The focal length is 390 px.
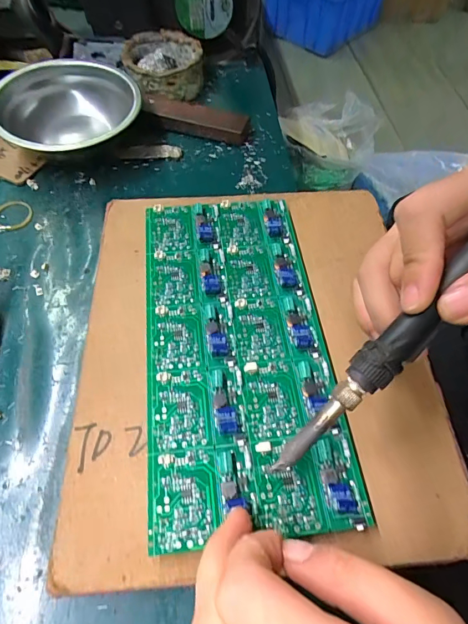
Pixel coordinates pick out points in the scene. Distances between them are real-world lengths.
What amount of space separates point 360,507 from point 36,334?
0.225 m

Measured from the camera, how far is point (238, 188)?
351 millimetres

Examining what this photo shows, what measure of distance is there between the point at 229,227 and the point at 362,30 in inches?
94.66

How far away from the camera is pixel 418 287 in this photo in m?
0.167

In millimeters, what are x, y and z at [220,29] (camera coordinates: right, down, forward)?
(-14, -301, 419)

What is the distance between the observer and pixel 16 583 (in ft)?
0.636

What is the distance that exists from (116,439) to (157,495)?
41 millimetres

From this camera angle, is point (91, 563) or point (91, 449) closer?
point (91, 563)

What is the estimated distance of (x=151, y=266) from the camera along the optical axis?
0.267 m

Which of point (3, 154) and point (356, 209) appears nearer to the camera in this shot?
point (356, 209)

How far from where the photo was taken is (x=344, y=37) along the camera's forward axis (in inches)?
80.09

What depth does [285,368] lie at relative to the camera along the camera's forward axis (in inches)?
9.04

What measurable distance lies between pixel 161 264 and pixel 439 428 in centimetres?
19.8

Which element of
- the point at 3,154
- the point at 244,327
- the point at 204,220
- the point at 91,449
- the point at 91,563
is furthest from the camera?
the point at 3,154

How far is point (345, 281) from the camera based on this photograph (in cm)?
27.0

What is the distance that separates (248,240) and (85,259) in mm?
128

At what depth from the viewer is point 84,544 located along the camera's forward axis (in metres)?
0.188

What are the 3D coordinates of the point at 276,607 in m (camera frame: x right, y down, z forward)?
(0.013, 0.087, 0.116)

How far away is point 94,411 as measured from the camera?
224mm

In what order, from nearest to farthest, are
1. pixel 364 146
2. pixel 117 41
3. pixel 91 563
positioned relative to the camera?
pixel 91 563 → pixel 117 41 → pixel 364 146

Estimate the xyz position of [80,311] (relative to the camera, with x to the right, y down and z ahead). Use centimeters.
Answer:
(-10.9, 0.0, 28.0)

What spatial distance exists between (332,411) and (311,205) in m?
0.190
